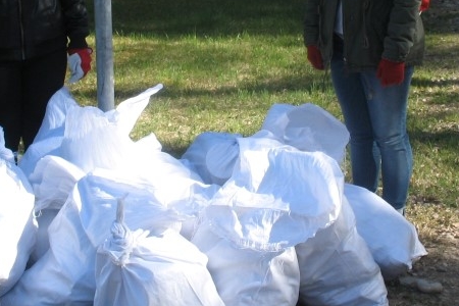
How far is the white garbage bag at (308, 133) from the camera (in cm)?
391.4
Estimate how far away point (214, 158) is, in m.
3.847
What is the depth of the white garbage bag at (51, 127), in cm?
390.0
